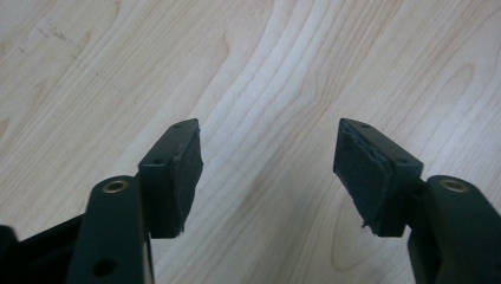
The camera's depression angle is 69 deg.
